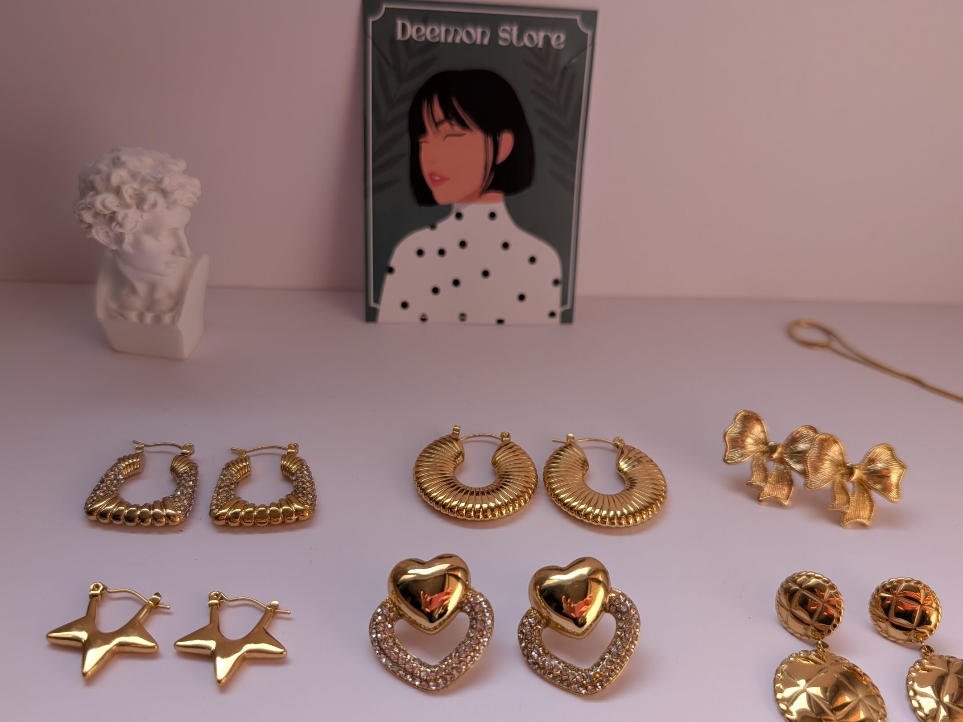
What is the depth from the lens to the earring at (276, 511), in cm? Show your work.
Opposite edges: (212, 496), (316, 496)
Actual size parallel to the image plane ~ 2.5 cm
Size in pixels = 316 - 212 = 104 px
Focal length ~ 790 px
Depth = focal length * actual size / size in pixels = 790 * 2.5 / 104 = 19.0 cm
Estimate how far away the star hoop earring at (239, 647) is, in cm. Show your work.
Opposite edges: (174, 647), (284, 647)
Actual size parallel to the image plane ~ 2.4 cm
Size in pixels = 284 - 174 = 110 px
Depth = focal length * actual size / size in pixels = 790 * 2.4 / 110 = 17.2 cm
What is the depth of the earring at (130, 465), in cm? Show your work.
Opposite edges: (87, 498), (194, 497)
Actual size parallel to the image plane ~ 2.5 cm
Size in pixels = sqrt((194 - 87)**2 + (498 - 497)**2) = 107 px
Depth = focal length * actual size / size in pixels = 790 * 2.5 / 107 = 18.5 cm
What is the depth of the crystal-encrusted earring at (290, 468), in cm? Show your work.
Opposite edges: (212, 494), (315, 494)
Actual size parallel to the image plane ~ 2.4 cm
Size in pixels = 315 - 212 = 103 px
Depth = focal length * actual size / size in pixels = 790 * 2.4 / 103 = 18.4 cm
